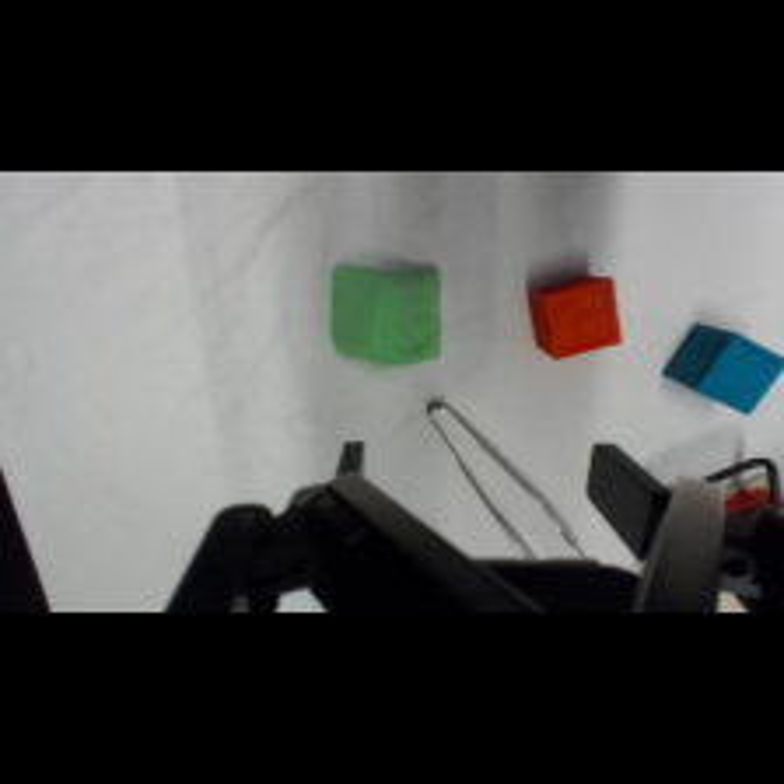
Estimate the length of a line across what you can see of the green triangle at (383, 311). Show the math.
Real size ≈ 9.9 cm
Opposite edges: (330, 311), (439, 311)
Apparent size = 439 - 330 = 109 px
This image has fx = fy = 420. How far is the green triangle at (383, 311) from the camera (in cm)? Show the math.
Distance = focal length · real size / apparent size = 420 · 9.9 / 109 = 38.1 cm
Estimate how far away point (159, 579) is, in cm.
49.2
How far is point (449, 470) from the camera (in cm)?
45.1
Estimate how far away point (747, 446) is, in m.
0.443
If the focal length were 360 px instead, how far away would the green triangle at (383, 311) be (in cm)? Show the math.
Distance = focal length · real size / apparent size = 360 · 9.9 / 109 = 32.7 cm
